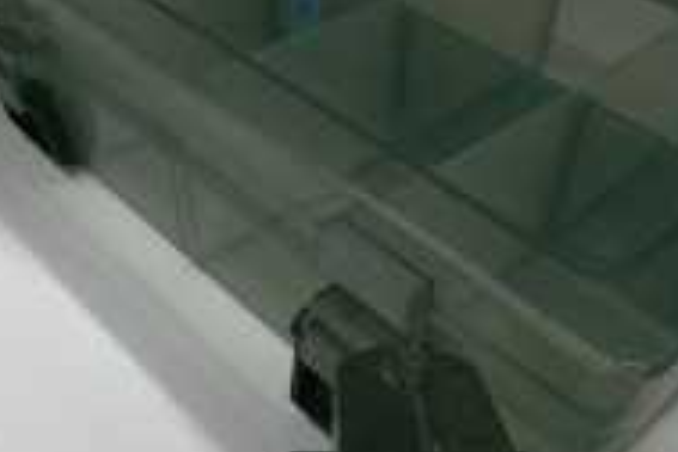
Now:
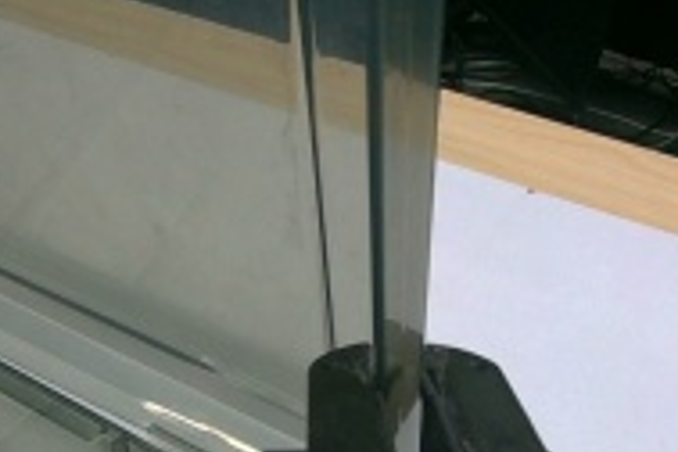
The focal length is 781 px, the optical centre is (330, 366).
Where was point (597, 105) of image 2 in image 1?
out of view
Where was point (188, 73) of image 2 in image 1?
out of view
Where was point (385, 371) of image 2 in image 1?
on the gripper
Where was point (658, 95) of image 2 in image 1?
out of view
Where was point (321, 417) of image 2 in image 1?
on the gripper
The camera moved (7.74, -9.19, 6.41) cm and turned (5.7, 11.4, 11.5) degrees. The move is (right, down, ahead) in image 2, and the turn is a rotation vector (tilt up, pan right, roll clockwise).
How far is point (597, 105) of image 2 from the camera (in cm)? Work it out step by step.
Match in image 1: out of view, so can't triangulate
Depth by eye ≈ 169.3 cm
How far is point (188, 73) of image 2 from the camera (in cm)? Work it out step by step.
Match in image 1: out of view, so can't triangulate
Depth by eye ≈ 8.7 cm
